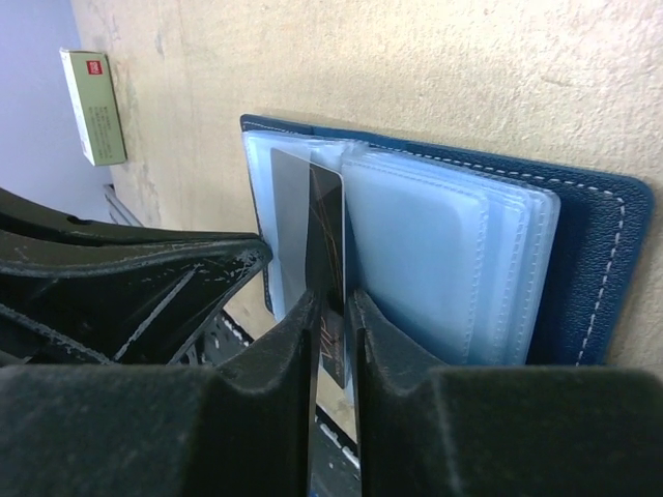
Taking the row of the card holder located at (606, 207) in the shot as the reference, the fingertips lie below it.
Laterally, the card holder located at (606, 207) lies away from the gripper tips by 0.053 metres to the right.
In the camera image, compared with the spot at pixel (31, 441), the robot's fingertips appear higher.
